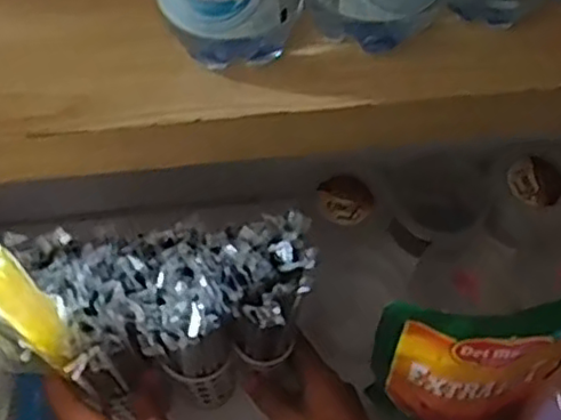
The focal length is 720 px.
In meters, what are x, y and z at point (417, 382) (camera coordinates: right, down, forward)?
(0.095, 0.119, 0.503)

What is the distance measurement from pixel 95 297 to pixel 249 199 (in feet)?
0.997

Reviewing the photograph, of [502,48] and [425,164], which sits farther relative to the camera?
[425,164]

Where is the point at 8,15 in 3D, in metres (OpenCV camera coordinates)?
(-0.175, -0.125, 0.458)

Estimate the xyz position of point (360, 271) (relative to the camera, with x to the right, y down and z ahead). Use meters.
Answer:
(0.076, 0.057, 0.684)

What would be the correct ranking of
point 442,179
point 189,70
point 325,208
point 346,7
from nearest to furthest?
point 346,7, point 189,70, point 325,208, point 442,179

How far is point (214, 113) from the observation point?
423mm

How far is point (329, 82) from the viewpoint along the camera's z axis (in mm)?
431

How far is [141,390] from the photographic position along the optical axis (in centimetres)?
51.4

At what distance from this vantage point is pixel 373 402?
63.8 centimetres

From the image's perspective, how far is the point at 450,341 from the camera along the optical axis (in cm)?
44.3

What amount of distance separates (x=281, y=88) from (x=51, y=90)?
143 millimetres

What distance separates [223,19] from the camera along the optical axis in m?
0.380

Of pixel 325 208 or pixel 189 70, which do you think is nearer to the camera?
pixel 189 70

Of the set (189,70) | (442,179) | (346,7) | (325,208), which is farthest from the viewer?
(442,179)

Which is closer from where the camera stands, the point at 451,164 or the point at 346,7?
the point at 346,7

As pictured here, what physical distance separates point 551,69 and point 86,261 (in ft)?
1.029

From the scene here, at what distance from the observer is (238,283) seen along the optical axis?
0.456m

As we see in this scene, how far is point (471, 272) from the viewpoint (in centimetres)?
62.9

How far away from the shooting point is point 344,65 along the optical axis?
43.6cm

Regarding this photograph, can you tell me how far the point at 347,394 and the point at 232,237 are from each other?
156mm

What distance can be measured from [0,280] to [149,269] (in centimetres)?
11.2

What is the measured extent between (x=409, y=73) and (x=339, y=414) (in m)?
0.242
